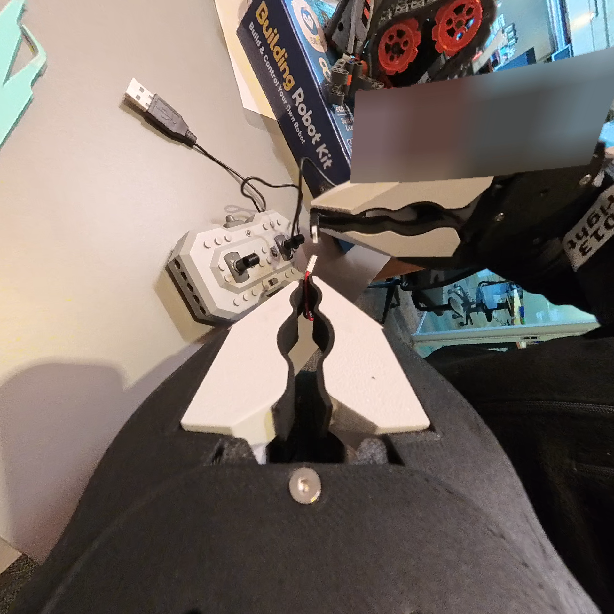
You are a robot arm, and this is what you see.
- Does the surface at [276, 244] or the grey controller near [232, 262] sit farther from the camera? Answer in a sentence.
- Between the grey controller near [232, 262] and the surface at [276, 244], the one that lies farther from the camera is the surface at [276, 244].
- Tell me by how much the surface at [159, 139] is farther from the camera than the surface at [85, 231]. Answer in mm. Answer in a sentence.
- The range offset of the surface at [159, 139] beyond the surface at [85, 231] is 37 mm.
- How far does the camera sit from the desk near [83, 199] (mm)? Answer in a sentence.
- Relative to the camera, the desk near [83, 199] sits at a depth of 147 mm.
- how far away is the surface at [202, 43] from the camera in this shot
Answer in mm. Answer in a sentence.
- From the viewpoint of this photo, the surface at [202, 43] is 222 mm away.
- is the surface at [370, 220] closer than 90 mm to the camera
(Y/N)
- N.
- What distance is the surface at [60, 15] from the camera at (mm)? Answer in a sentence.
- The camera is separated from the surface at [60, 15] by 152 mm.
